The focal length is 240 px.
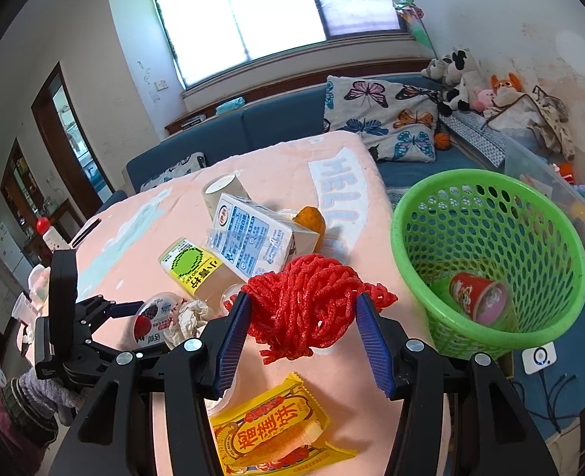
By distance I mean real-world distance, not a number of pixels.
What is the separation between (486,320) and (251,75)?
2.112 m

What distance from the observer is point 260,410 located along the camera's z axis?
144mm

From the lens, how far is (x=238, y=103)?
1.352m

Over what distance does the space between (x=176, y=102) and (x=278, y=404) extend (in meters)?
2.268

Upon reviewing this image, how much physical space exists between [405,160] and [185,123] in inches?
58.62

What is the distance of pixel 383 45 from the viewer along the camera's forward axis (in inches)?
53.25

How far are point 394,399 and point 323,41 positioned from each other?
217.6 cm

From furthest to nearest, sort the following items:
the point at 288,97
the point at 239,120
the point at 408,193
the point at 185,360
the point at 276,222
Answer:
1. the point at 239,120
2. the point at 288,97
3. the point at 408,193
4. the point at 276,222
5. the point at 185,360

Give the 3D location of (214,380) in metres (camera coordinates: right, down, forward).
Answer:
(-0.025, 0.044, 0.063)

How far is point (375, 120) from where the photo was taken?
1013mm

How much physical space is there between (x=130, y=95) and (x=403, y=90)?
5.928 ft

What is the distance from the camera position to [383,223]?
0.282 metres

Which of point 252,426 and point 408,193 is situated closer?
point 252,426

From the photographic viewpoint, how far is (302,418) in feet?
0.396

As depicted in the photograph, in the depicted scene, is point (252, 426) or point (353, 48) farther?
point (353, 48)

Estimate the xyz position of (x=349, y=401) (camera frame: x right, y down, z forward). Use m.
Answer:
(0.042, 0.124, 0.151)

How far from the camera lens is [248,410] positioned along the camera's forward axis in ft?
0.481

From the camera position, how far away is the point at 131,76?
3.806 ft

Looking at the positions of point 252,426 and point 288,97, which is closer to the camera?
point 252,426

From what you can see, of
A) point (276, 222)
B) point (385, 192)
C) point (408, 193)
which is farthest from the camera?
point (385, 192)

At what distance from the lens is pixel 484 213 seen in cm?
29.7

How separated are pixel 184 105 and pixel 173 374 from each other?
2.376 metres

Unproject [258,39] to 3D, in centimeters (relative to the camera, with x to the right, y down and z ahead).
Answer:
(-30.6, -165.6, 151.7)
